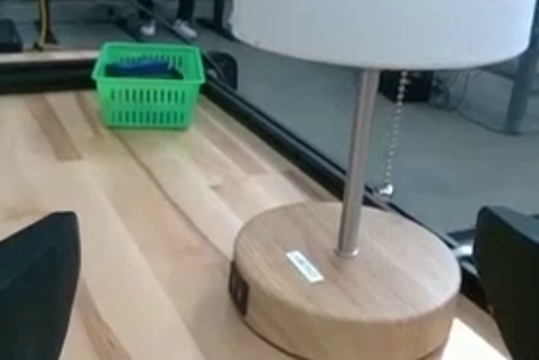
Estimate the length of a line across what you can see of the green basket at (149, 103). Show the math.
True size: about 10.3 cm
Edge pixels: (96, 84), (199, 88)
Apparent size = sqrt((199 - 96)^2 + (88 - 84)^2) = 103 px
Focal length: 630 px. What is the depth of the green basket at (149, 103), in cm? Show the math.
Distance = focal length * true size / apparent size = 630 * 10.3 / 103 = 63.0 cm
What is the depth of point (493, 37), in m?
0.280
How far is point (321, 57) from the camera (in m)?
0.279
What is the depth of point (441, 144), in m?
3.080
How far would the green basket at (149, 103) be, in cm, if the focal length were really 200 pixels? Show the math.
Distance = focal length * true size / apparent size = 200 * 10.3 / 103 = 20.0 cm
